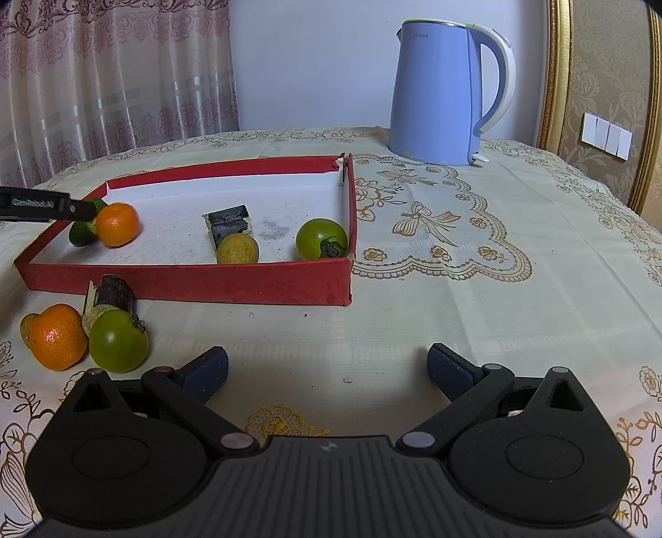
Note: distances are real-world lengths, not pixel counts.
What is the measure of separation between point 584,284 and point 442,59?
34.7 centimetres

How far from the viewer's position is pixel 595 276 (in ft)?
0.67

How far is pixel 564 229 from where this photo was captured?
0.27 meters

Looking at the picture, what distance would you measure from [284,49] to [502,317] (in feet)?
4.10

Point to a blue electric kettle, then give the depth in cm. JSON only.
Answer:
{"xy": [438, 91], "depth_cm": 36.6}

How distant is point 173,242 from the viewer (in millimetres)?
247

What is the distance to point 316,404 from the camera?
133 mm

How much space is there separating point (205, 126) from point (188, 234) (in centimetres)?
118.7

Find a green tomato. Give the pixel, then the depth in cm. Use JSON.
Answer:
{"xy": [320, 238], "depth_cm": 19.7}

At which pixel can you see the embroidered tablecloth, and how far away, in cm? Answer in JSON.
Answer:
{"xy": [476, 289], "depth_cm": 19.6}

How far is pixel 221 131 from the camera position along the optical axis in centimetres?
127.0

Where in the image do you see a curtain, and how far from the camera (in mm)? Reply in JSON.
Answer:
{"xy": [103, 74], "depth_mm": 671}

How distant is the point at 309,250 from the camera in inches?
7.83

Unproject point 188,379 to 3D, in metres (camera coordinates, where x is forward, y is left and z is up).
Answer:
(0.091, 0.047, -0.035)

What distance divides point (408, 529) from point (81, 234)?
34.5cm

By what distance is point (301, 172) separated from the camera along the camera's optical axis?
0.32m

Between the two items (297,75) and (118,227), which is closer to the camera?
(118,227)

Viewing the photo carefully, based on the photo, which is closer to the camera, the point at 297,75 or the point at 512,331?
the point at 512,331

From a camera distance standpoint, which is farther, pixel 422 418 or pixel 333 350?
pixel 333 350

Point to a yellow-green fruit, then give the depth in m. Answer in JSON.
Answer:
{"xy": [238, 249], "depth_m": 0.195}

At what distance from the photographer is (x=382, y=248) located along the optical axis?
236 mm

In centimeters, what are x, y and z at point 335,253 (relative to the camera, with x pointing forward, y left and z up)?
(19.5, -0.3, 1.4)

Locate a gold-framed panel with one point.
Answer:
(603, 96)
